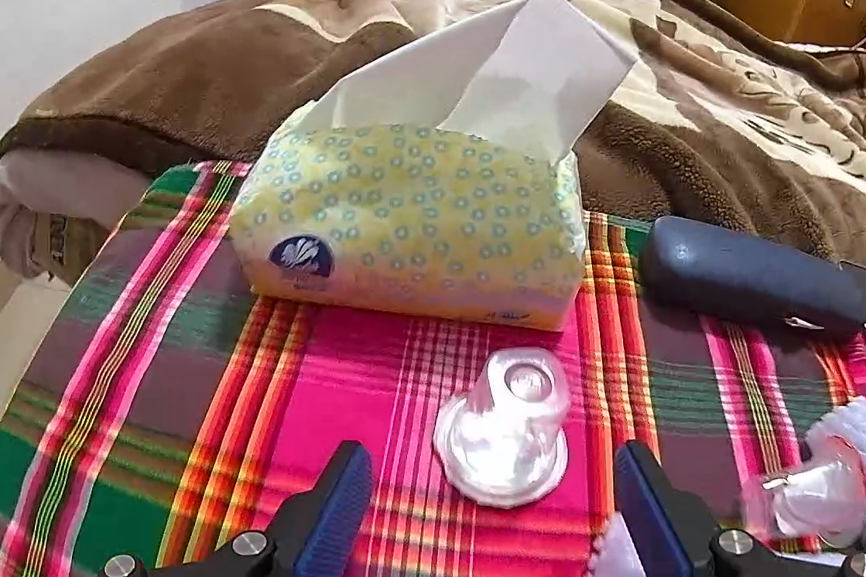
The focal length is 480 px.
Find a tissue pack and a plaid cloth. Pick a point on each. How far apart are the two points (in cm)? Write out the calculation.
Tissue pack: pixel (418, 220), depth: about 16.2 cm
Plaid cloth: pixel (173, 404), depth: about 14.6 cm
Gap across the image: about 11.4 cm
Depth gap = 16.2 - 14.6 = 1.6 cm
Total distance = sqrt(gap across the image^2 + depth gap^2) = sqrt(11.4^2 + 1.6^2) = 11.5 cm
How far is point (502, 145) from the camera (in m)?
0.173
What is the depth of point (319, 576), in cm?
7.5
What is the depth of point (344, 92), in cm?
15.4
